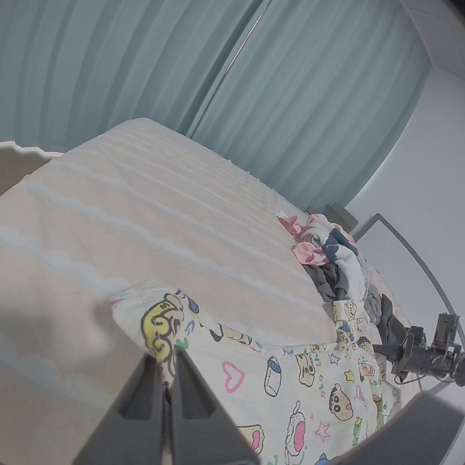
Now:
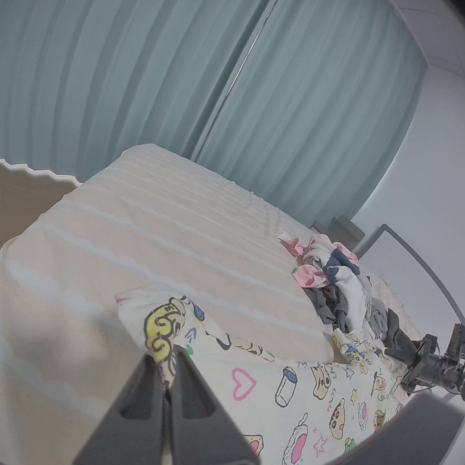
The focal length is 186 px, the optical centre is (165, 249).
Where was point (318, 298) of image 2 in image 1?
[318, 275]
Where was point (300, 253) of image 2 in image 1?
[298, 232]
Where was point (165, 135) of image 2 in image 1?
[160, 111]
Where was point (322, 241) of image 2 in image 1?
[321, 220]
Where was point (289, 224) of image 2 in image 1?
[285, 206]
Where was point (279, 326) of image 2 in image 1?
[284, 298]
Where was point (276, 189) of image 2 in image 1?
[273, 171]
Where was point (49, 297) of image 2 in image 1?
[29, 255]
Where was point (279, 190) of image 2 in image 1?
[275, 173]
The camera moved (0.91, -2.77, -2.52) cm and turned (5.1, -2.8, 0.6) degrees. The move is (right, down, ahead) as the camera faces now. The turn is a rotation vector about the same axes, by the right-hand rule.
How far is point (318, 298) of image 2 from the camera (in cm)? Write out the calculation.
Same point in image 1: (318, 275)
Lens distortion: too large to triangulate
Depth by eye ≈ 33.6 cm
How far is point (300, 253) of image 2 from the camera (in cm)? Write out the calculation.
Same point in image 1: (298, 232)
Lens distortion: too large to triangulate
Depth by eye ≈ 49.7 cm
